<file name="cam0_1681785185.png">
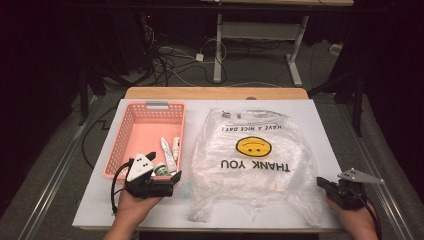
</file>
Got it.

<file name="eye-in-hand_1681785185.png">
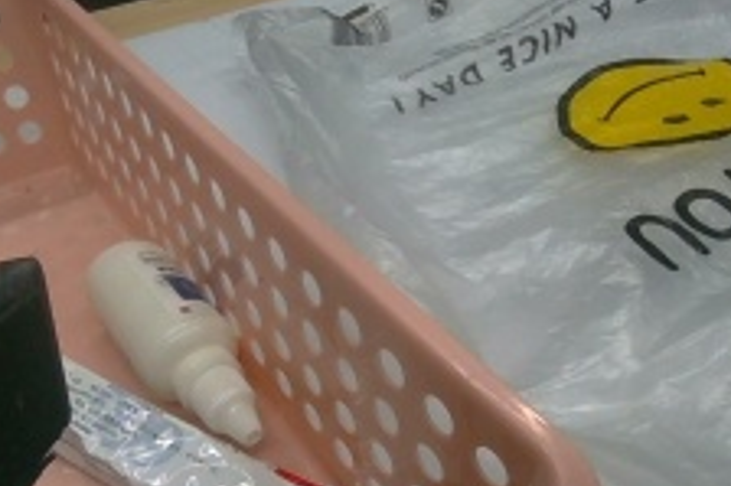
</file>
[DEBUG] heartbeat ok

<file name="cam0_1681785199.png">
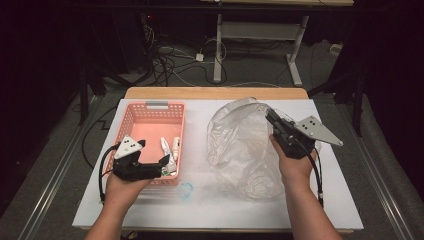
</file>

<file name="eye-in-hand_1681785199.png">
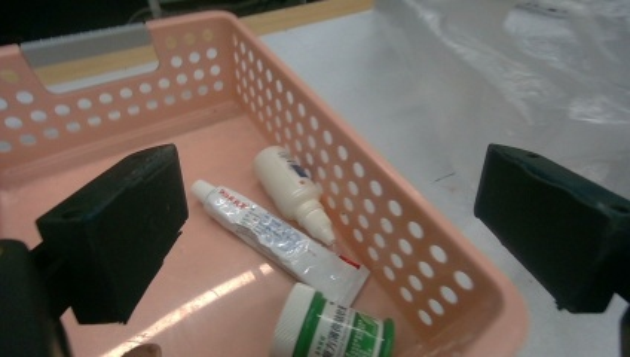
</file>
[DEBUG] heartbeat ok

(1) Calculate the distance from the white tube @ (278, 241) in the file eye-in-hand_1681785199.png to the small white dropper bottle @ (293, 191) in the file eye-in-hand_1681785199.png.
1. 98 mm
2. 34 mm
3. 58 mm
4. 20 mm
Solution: 2
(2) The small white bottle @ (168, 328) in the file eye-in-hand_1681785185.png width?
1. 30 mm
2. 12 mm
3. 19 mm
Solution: 1
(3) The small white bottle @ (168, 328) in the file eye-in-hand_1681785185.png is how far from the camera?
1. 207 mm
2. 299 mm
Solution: 1
